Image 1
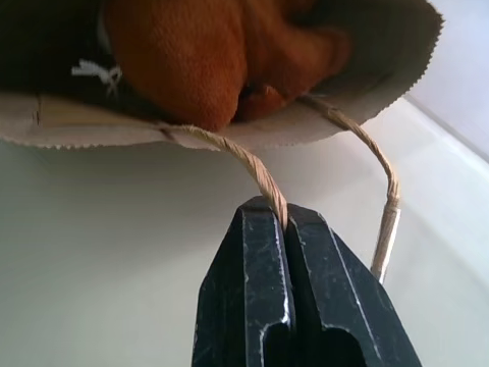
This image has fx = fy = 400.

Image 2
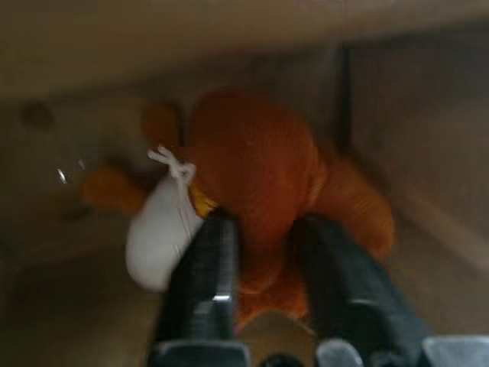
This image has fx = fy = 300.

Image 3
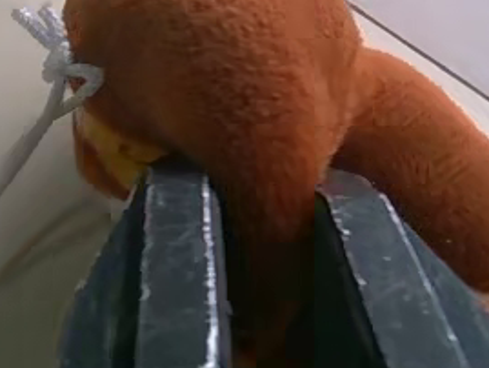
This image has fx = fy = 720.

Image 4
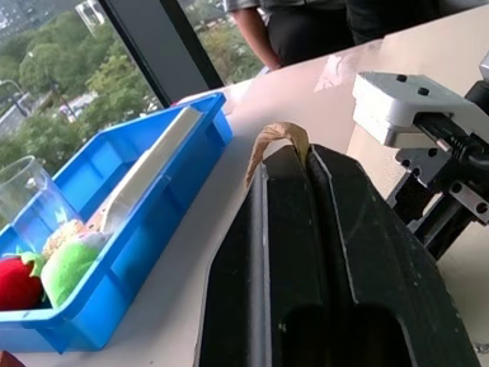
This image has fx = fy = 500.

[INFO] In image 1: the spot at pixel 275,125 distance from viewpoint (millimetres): 157
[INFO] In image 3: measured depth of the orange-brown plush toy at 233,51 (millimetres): 82
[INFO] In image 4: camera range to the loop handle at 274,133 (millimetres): 115
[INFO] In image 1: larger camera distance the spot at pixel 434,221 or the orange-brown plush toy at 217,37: spot at pixel 434,221
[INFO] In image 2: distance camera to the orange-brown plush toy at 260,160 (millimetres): 88
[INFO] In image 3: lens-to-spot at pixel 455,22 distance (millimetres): 167
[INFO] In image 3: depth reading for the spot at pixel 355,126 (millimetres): 97
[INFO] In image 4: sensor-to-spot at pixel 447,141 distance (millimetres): 237
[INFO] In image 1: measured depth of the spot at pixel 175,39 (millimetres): 130
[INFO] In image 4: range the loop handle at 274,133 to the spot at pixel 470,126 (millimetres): 163
